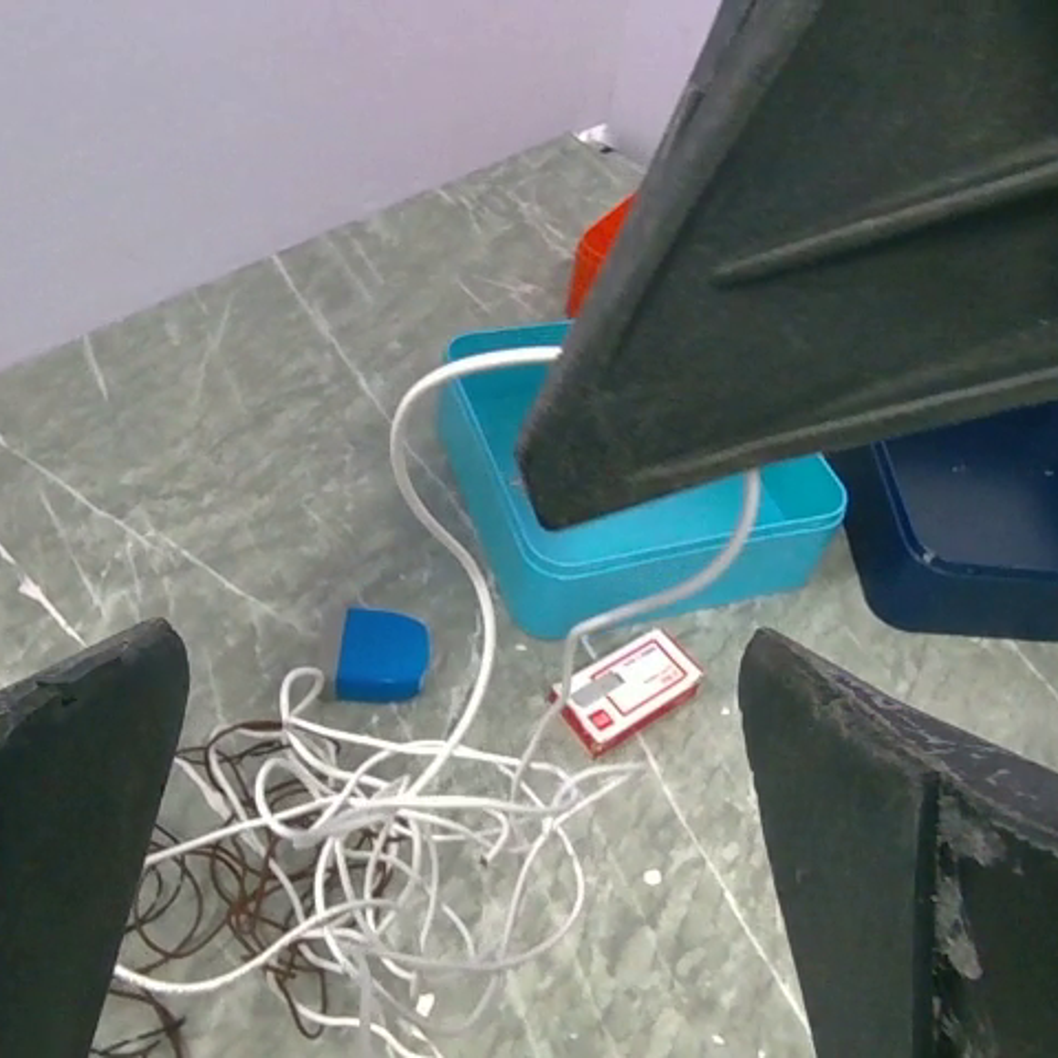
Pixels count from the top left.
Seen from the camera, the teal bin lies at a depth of 18 in.
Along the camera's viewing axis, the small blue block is 18 in out.
